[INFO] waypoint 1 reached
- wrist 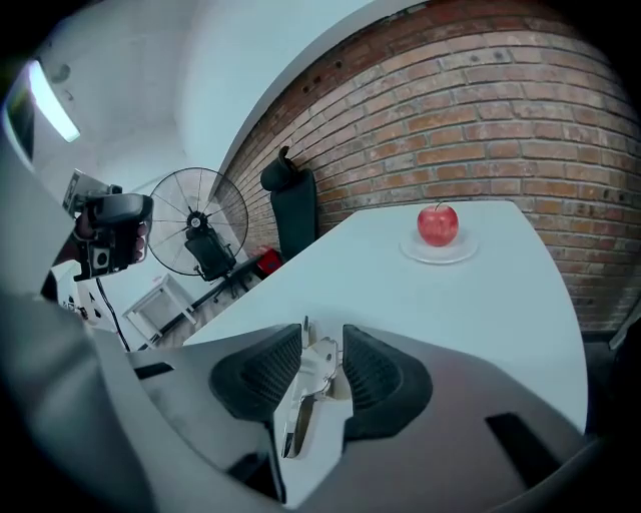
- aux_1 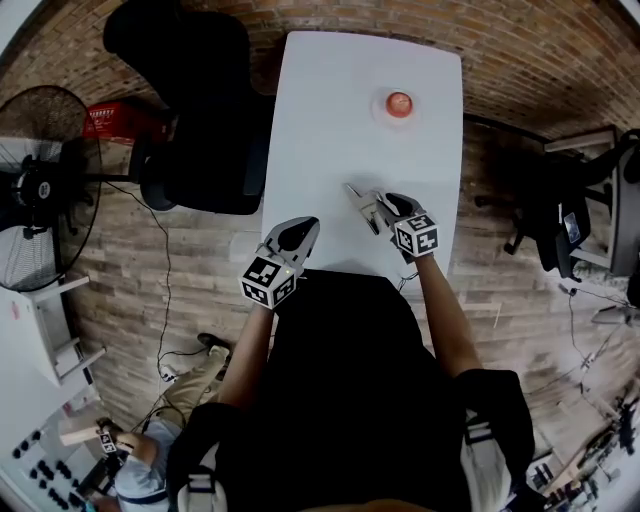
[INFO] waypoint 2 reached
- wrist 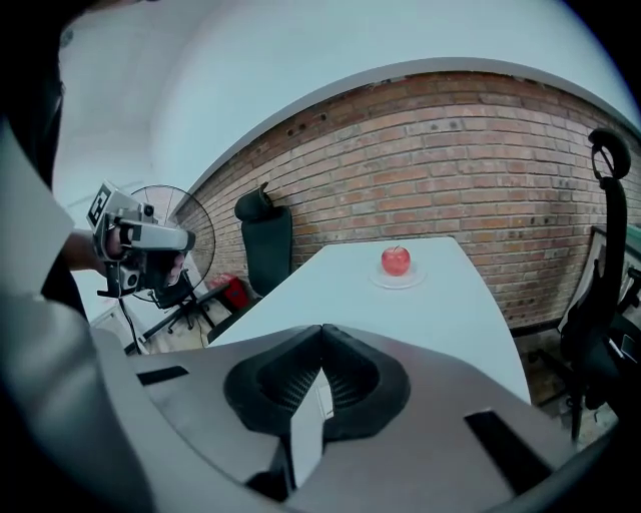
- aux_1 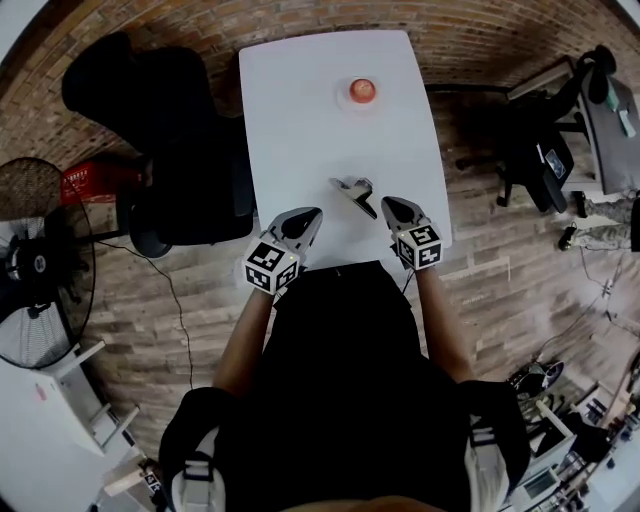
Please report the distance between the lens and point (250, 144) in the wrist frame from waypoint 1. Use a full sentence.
Point (250, 144) in the wrist frame from waypoint 1 is at a depth of 93.5 cm.
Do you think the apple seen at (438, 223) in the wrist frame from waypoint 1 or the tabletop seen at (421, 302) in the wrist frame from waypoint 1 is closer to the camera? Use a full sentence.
Between the apple seen at (438, 223) in the wrist frame from waypoint 1 and the tabletop seen at (421, 302) in the wrist frame from waypoint 1, the lens is nearest to the tabletop.
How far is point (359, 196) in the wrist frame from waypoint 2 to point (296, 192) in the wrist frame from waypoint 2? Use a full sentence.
The 3D distance between point (359, 196) in the wrist frame from waypoint 2 and point (296, 192) in the wrist frame from waypoint 2 comes to 34.4 cm.
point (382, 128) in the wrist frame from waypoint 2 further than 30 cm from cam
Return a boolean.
True
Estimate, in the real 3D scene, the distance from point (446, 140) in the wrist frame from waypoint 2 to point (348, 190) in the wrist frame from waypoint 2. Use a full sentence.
The Euclidean distance from point (446, 140) in the wrist frame from waypoint 2 to point (348, 190) in the wrist frame from waypoint 2 measures 47.8 cm.
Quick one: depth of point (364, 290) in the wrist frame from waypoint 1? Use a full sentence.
Point (364, 290) in the wrist frame from waypoint 1 lies at roughly 25.0 cm from the camera.
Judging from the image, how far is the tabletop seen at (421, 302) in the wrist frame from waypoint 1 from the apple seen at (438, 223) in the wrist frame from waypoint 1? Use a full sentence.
Measured point to point, the tabletop seen at (421, 302) in the wrist frame from waypoint 1 and the apple seen at (438, 223) in the wrist frame from waypoint 1 are 15.0 cm apart.
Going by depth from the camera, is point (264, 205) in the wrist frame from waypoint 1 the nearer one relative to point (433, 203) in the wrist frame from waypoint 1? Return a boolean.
False
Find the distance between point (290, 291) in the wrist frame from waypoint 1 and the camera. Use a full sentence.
In camera coordinates, point (290, 291) in the wrist frame from waypoint 1 has a depth of 32.8 cm.
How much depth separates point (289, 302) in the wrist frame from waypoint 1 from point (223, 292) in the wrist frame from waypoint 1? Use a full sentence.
Point (223, 292) in the wrist frame from waypoint 1 is more remote from the camera than point (289, 302) in the wrist frame from waypoint 1 by 213.5 cm.
